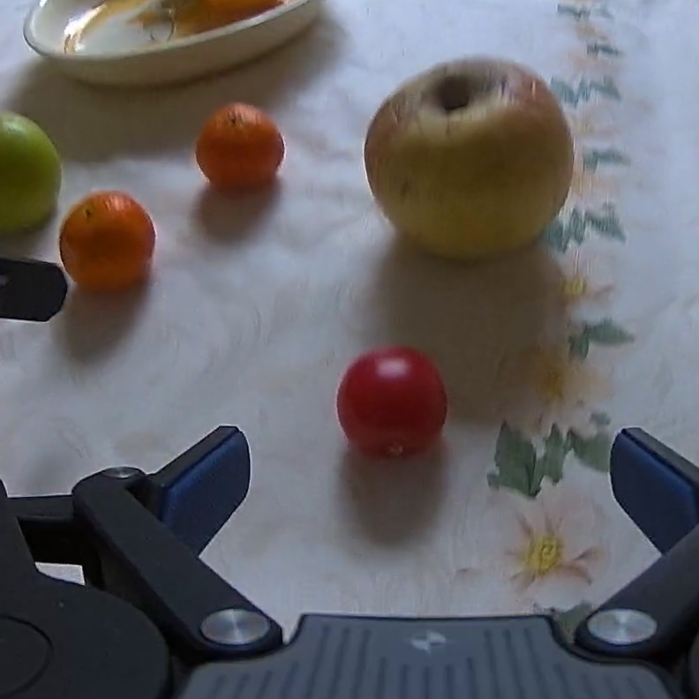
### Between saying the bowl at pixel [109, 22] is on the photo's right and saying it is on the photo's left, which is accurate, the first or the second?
The second

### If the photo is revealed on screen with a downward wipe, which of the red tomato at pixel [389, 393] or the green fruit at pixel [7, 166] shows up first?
The green fruit

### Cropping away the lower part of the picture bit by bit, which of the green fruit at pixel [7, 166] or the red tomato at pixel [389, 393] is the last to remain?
The green fruit

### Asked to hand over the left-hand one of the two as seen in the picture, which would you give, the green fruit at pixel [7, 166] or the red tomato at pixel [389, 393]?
The green fruit

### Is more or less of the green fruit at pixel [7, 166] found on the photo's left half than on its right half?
More

